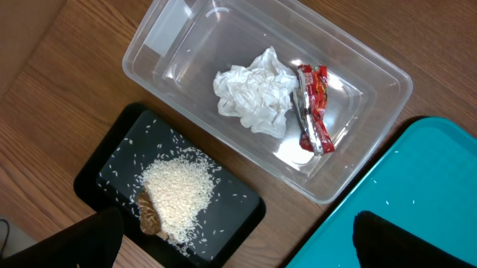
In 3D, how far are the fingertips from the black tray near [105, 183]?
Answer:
Around 40.6 cm to the black tray near [105, 183].
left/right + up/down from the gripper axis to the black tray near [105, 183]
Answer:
Shift 23.6 cm left and 19.1 cm down.
